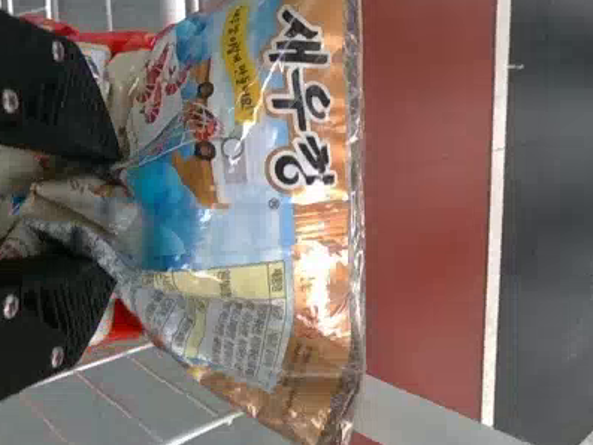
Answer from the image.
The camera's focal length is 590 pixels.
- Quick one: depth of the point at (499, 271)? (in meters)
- about 2.420 m
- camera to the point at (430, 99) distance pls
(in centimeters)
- about 193.6 cm
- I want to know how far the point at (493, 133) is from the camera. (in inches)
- about 87.7 in
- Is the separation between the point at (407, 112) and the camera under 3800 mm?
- yes
